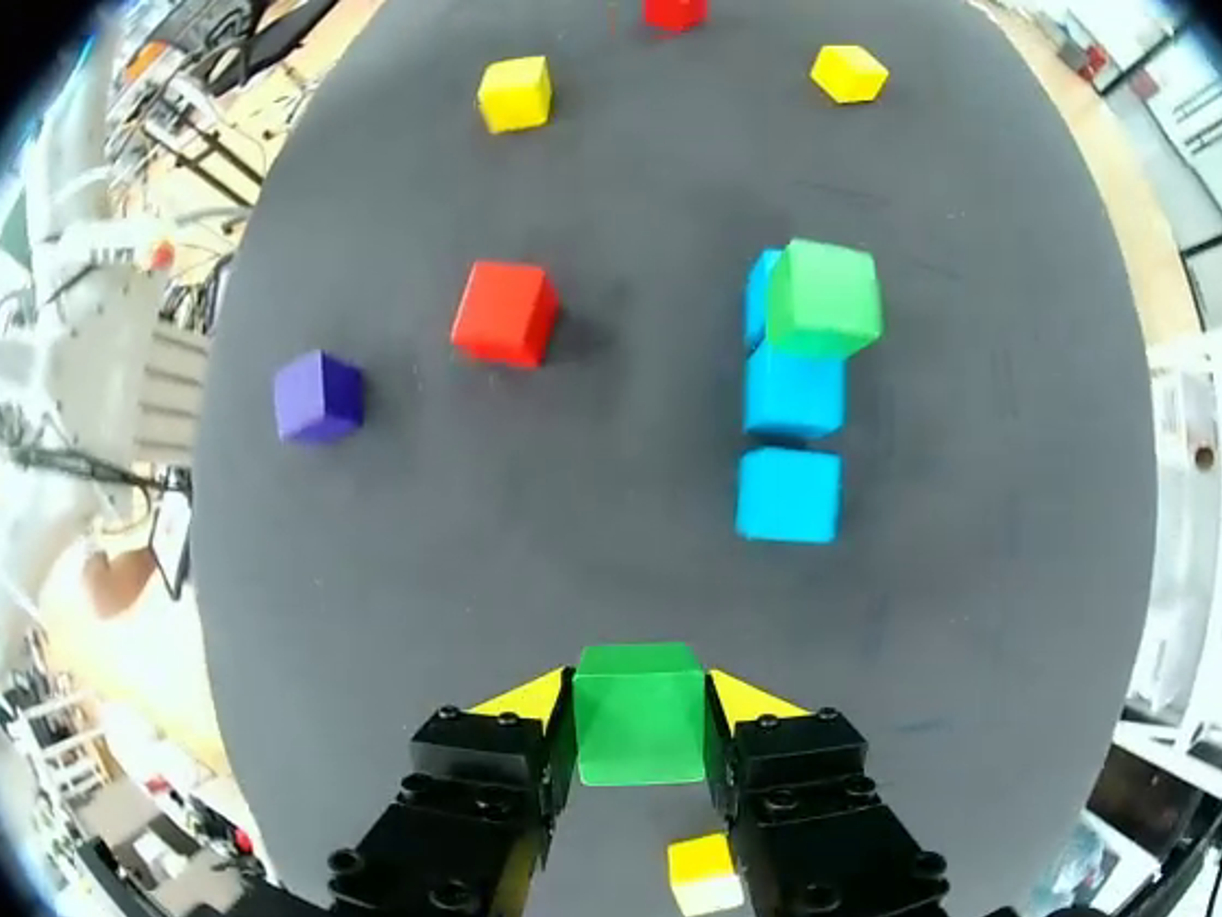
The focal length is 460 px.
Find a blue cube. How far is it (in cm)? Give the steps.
Pixel: (788, 490)
Endpoints: (786, 539), (792, 450)
Apparent span = sqrt((792 - 786)^2 + (539 - 450)^2) = 89 px
Actual span ≈ 3.1 cm
Distance from the camera = focal length * actual span / apparent span = 460 * 3.1 / 89 = 16.0 cm
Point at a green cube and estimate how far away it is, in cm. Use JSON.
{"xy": [638, 693], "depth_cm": 9.4}
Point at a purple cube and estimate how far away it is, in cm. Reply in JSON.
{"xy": [319, 391], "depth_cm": 14.6}
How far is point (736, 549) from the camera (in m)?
0.182
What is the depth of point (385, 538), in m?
0.179
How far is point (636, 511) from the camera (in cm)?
18.1
